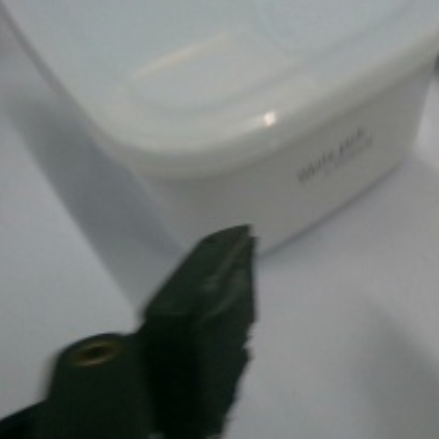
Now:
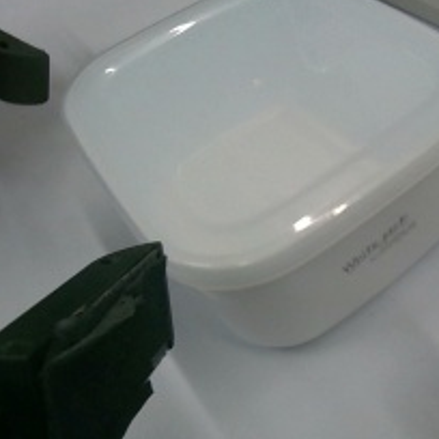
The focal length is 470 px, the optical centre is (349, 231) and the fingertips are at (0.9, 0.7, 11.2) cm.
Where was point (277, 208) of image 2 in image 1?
[229, 98]
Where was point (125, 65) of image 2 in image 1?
out of view
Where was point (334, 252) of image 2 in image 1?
[290, 154]
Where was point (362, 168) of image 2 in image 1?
[320, 71]
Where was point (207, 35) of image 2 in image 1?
out of view
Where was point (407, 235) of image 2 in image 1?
[363, 153]
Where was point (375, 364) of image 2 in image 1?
[323, 293]
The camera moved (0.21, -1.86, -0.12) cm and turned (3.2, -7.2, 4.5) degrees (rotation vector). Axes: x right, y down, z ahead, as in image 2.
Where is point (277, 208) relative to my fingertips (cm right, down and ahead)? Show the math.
Same point in image 1: (229, 98)
Lens distortion: small
Corrected for the turn = (229, 98) rotated by (-3.2, 7.2, -4.5) degrees = (283, 136)
Parallax in y = 136 - 208 = -72 px
Pixels from centre = 136 - 231 = -95 px
Depth = (focal length * move down - pixels from centre * move ahead) / parallax = (470 * (-1.86) - (-95) * (-0.12)) / (-72) = (-874.2 - 11.4) / (-72) = -885.6 / (-72) = 12.3 cm
Right of the camera = (x - centre x) * depth / focal length = (277 - 349) * 12.3 / 470 = -1.9 cm
Down from the camera = (y - centre y) * depth / focal length = (208 - 231) * 12.3 / 470 = -0.6 cm
Offset = (right, down, depth) - fingertips = (-1.9, -0.6, 12.3) - (0.9, 0.7, 11.2) = (-2.8, -1.3, 1.1) cm
Is that point where the fingertips would close? maybe
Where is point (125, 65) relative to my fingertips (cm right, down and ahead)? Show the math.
Same point in image 1: out of view, so can't triangulate
Depth ~ 16.6 cm
Right of the camera = (x - centre x) * depth / focal length = (125 - 349) * 16.6 / 470 = -7.9 cm
Down from the camera = (y - centre y) * depth / focal length = (65 - 231) * 16.6 / 470 = -5.9 cm
Offset = (right, down, depth) - fingertips = (-7.9, -5.9, 16.6) - (0.9, 0.7, 11.2) = (-8.8, -6.6, 5.4) cm
Is that point where the fingertips would close? no
